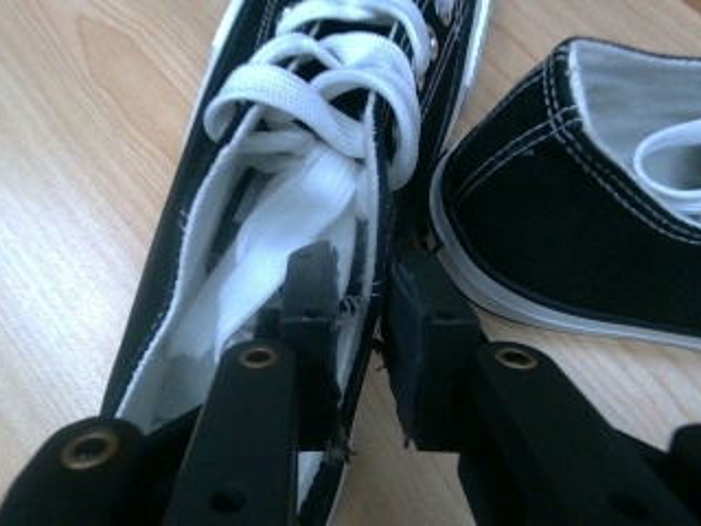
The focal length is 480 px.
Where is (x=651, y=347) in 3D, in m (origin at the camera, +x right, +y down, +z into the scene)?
(0.102, 0.029, 0.170)

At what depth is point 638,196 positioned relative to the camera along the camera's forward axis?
106mm

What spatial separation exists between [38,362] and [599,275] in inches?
6.96

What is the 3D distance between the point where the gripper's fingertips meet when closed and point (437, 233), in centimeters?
4.4

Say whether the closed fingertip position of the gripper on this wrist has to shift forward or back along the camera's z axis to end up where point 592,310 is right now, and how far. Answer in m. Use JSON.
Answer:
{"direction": "forward", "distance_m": 0.024}

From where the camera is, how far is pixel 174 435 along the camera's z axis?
66mm

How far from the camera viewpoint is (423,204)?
0.151 metres

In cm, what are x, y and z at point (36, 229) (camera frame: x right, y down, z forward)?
(-11.7, -1.3, 16.8)

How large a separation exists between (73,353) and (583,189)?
162 mm

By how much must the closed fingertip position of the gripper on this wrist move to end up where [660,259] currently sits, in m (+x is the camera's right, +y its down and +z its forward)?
(0.075, -0.007, 0.007)

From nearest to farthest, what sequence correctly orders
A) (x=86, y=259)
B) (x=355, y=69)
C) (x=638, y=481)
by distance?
1. (x=638, y=481)
2. (x=355, y=69)
3. (x=86, y=259)

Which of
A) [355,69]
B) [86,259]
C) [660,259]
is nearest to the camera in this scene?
[355,69]

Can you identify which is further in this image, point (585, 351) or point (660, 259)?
point (585, 351)

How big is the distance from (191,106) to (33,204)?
0.233ft

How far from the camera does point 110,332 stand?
16.0cm

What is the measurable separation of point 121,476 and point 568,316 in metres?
0.124

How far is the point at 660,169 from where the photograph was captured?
0.143 m

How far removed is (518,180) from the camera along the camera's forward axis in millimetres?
114

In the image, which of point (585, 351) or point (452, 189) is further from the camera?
point (585, 351)

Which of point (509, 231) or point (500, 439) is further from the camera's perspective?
point (509, 231)

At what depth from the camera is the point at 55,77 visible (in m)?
0.184

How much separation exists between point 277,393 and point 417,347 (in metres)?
0.026

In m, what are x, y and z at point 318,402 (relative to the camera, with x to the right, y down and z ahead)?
(-0.005, 0.023, 0.079)

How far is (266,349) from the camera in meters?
0.074

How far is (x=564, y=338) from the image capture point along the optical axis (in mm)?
170

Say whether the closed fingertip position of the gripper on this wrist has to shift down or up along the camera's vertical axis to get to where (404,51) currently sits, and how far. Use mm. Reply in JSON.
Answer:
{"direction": "up", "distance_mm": 56}
